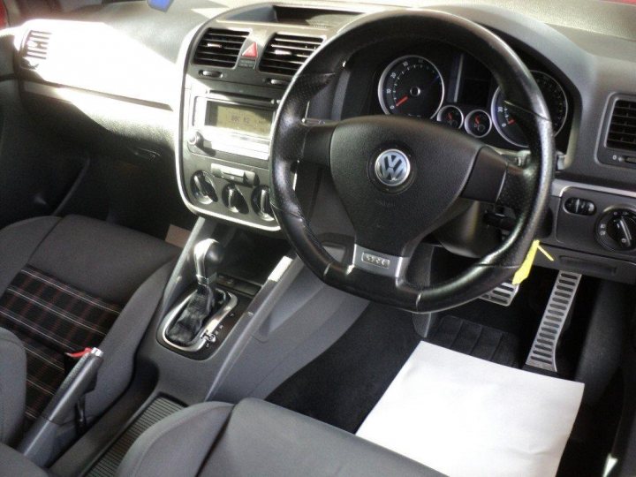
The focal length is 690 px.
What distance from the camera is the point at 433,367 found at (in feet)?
5.28

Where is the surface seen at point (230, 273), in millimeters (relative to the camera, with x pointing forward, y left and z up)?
(1497, 190, -76)

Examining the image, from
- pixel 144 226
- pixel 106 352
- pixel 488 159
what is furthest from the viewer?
pixel 144 226

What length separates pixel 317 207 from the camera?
129 centimetres

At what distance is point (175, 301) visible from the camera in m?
1.46

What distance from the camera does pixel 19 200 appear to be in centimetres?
208

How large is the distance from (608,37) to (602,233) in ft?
1.13

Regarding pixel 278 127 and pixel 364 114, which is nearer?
pixel 278 127

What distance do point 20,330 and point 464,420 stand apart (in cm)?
100

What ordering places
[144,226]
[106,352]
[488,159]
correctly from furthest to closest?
[144,226], [106,352], [488,159]

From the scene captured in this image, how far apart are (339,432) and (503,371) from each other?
635 mm

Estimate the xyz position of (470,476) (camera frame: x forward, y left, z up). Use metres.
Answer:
(1.33, -0.29, -0.46)

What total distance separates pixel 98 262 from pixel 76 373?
417mm

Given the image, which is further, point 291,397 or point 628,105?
point 291,397

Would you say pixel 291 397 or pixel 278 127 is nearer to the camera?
pixel 278 127

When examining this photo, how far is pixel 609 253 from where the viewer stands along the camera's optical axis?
1202mm

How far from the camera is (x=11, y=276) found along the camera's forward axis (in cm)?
165

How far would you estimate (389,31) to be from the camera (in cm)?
96

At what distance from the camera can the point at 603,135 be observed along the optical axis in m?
1.12

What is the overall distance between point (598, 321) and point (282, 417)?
0.83 meters

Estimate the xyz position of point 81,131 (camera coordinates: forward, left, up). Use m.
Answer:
(1.97, 0.68, 0.31)

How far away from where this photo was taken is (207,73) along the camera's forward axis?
54.5 inches

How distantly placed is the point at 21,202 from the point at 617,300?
5.54 feet
